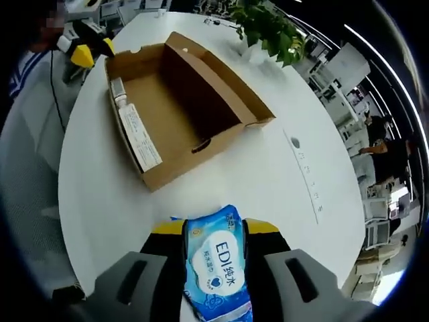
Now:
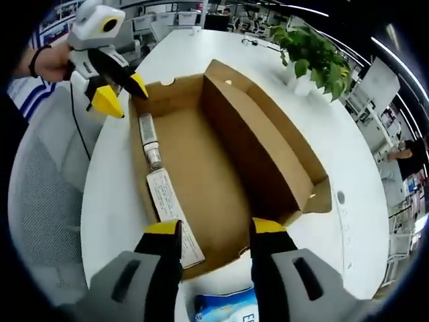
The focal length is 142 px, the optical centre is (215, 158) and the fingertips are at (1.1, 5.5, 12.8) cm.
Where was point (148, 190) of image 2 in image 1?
[119, 119]
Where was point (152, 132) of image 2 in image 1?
[122, 88]
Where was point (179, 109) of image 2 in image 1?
[144, 73]
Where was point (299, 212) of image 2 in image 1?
[242, 124]
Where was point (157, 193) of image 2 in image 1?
[126, 119]
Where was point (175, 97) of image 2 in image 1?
[140, 62]
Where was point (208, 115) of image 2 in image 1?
[168, 76]
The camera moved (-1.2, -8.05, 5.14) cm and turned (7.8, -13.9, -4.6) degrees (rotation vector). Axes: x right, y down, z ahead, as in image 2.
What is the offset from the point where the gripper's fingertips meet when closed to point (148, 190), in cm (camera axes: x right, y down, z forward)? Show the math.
Same point in image 1: (119, 119)
Lens distortion: too large to triangulate
Depth ≈ 15.0 cm
Right of the camera ≈ -7.8 cm
Down from the camera ≈ 3.8 cm
Offset = (right, down, depth) - fingertips = (-7.8, 3.8, 15.0) - (1.1, 5.5, 12.8) = (-8.9, -1.7, 2.2) cm
Between the fingers? no
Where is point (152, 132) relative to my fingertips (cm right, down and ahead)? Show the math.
Same point in image 1: (122, 88)
Lens distortion: too large to triangulate
Depth ≈ 23.0 cm
Right of the camera ≈ -11.1 cm
Down from the camera ≈ -4.6 cm
Offset = (right, down, depth) - fingertips = (-11.1, -4.6, 23.0) - (1.1, 5.5, 12.8) = (-12.2, -10.1, 10.2) cm
Between the fingers? no
